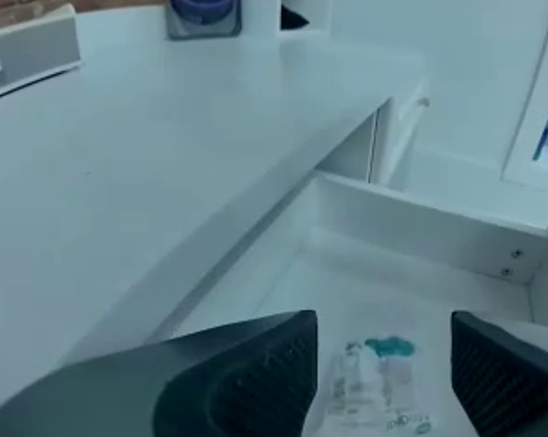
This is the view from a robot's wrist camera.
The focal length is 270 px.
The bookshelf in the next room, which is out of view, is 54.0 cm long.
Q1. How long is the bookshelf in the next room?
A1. 54.0 cm

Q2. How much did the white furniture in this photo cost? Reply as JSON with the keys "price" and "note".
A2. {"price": null, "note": "The price can't be told from the photo."}

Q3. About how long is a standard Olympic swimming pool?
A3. 50 metres

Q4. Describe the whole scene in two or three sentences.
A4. Two dark gripper fingers reach in from the bottom of the view, over an open white drawer. A clear plastic package with some teal on it lies in the drawer. To the left is a white surface with a few objects partly visible along its far edge.

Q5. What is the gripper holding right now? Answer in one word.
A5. Nothing

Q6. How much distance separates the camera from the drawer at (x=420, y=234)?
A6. 273 millimetres.

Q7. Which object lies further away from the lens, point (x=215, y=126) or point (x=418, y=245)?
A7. Point (x=418, y=245).

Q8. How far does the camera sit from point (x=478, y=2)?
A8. 504 millimetres.

